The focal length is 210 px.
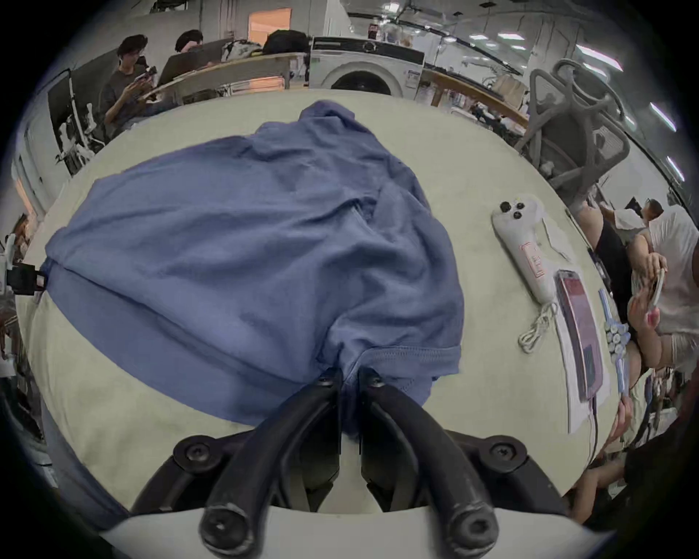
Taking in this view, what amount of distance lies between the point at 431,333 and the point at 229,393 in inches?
5.19

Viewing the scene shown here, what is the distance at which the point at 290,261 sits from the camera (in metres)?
0.134

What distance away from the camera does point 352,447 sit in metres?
0.090

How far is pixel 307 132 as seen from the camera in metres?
0.219

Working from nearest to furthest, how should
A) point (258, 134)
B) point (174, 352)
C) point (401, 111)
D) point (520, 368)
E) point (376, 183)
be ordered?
point (174, 352), point (520, 368), point (376, 183), point (258, 134), point (401, 111)

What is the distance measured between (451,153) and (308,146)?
263 millimetres

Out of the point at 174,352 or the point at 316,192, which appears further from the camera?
the point at 316,192

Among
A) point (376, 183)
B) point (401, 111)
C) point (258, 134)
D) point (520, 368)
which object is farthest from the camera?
point (401, 111)

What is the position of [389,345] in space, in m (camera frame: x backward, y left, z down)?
(-0.117, -0.024, 0.039)

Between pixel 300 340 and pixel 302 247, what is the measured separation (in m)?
0.062

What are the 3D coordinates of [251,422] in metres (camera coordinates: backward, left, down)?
(-0.092, 0.056, 0.082)

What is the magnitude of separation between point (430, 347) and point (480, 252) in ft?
0.379

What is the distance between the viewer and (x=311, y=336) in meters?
0.114

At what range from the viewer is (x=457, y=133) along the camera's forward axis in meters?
0.418

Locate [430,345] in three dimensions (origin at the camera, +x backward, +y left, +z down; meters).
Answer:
(-0.123, -0.052, 0.043)

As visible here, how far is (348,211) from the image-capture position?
6.27 inches

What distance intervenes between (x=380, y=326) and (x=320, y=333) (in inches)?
1.42

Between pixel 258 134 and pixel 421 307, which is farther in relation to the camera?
pixel 258 134

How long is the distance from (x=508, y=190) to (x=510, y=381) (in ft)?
1.052

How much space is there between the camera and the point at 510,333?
5.32 inches

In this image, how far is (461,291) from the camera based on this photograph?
0.468ft

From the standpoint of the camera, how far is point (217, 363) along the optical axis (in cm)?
10.1
